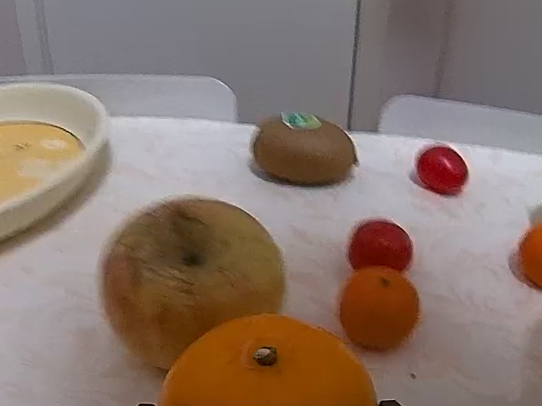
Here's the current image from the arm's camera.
deeper of the large yellowish apple and the cream bowl: the cream bowl
